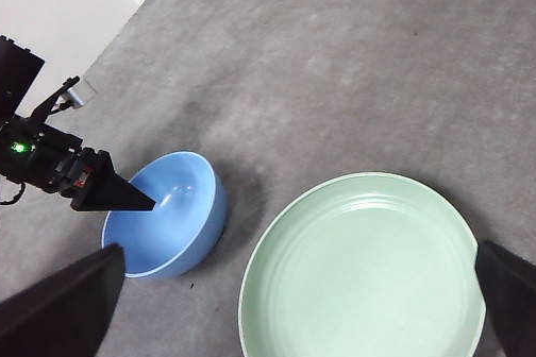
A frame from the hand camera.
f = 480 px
### Determine whether the blue bowl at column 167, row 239 is positioned to the right of the gripper in the frame. Return a boolean.
false

### Along the approach direction, how far is the blue bowl past the fingertips? Measure in millimeters.
About 325 mm, forward only.

### The green plate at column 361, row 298 is to the right of the end effector, true? Return a boolean.
true

### in gripper frame, up/down to the green plate? Measure in millimeters.
Moving 178 mm down aligns it.

